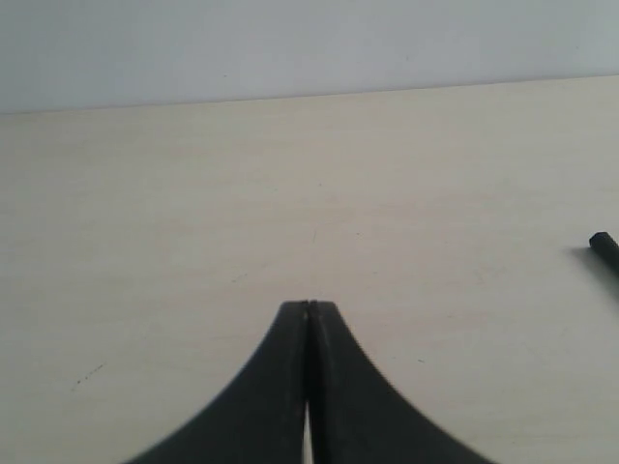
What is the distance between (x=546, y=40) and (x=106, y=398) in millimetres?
697

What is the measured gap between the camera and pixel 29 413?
298mm

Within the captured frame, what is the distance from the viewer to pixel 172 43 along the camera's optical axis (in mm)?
633

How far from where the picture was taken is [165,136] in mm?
599

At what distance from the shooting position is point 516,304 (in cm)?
36.0

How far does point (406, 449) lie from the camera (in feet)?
0.201

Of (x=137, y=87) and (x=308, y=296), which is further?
(x=137, y=87)

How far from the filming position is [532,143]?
1.829 feet

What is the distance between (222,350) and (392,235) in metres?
0.182

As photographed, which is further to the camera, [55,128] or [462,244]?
[55,128]

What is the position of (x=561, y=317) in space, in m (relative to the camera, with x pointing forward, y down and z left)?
(0.349, 0.078, -0.184)

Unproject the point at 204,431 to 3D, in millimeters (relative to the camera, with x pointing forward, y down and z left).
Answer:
(65, 30, 14)

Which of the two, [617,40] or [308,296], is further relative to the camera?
[617,40]

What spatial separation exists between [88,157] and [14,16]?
0.209 m

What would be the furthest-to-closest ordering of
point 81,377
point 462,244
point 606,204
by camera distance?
point 606,204 > point 462,244 > point 81,377

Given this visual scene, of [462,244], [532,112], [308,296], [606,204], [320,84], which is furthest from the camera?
[320,84]

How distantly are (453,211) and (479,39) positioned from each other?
33.6 centimetres

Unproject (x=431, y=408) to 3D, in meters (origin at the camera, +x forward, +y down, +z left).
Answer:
(0.293, 0.121, -0.076)

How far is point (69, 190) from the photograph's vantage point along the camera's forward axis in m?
0.501

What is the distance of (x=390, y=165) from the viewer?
1.725ft

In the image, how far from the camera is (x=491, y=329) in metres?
0.341

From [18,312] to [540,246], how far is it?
424 mm

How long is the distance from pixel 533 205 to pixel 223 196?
0.303 m
